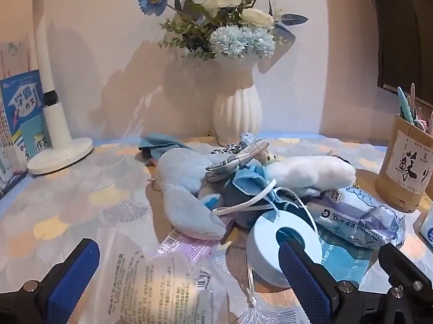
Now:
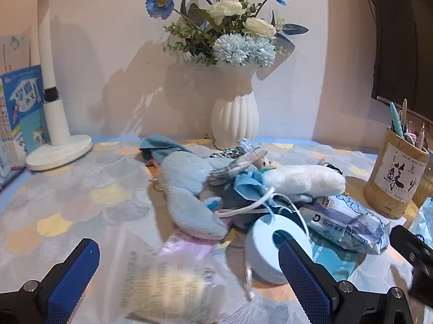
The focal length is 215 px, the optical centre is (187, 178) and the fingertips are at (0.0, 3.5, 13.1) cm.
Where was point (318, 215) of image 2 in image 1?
[328, 210]
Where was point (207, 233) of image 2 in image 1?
[204, 233]
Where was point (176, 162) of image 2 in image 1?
[173, 159]
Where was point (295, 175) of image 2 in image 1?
[299, 167]
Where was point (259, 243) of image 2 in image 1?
[260, 242]
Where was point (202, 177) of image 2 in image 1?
[201, 174]
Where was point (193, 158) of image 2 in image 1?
[192, 154]
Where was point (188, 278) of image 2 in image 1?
[179, 283]
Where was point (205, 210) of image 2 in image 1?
[203, 208]
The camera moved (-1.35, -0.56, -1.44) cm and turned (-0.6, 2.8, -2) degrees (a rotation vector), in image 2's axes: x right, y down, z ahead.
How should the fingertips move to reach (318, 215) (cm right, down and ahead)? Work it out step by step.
In image 1: (328, 210)
Lens distortion: too large to triangulate
Depth by eye ≈ 19.7 cm
Right of the camera ≈ 14.1 cm
Down from the camera ≈ 4.0 cm
From the fingertips = (right, down, depth) - fingertips = (14.1, 4.0, 19.7) - (0.0, 3.5, 13.1) = (14.1, 0.5, 6.6) cm
Is that point where the fingertips would close? no
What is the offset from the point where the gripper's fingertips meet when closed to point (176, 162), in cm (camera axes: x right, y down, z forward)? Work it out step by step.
In image 1: (173, 159)
Lens distortion: small
Corrected for the turn = (173, 159) rotated by (0.6, -2.8, 2) degrees = (163, 156)
Disparity in x = 163 - 176 = -13 px
Pixels from centre = 163 - 187 = -24 px
Depth = (focal length * move right - pixels from centre * move ahead) / disparity = (215 * (-1.35) - (-24) * (-1.44)) / (-13) = (-290.25 - 34.56) / (-13) = -324.81 / (-13) = 25.0 cm
Right of the camera = (x - centre x) * depth / focal length = (176 - 187) * 25.0 / 215 = -1.3 cm
Down from the camera = (y - centre y) * depth / focal length = (162 - 178) * 25.0 / 215 = -1.9 cm
From the fingertips = (right, down, depth) - fingertips = (-1.3, -1.9, 25.0) - (0.0, 3.5, 13.1) = (-1.3, -5.4, 11.9) cm
Is that point where the fingertips would close? no
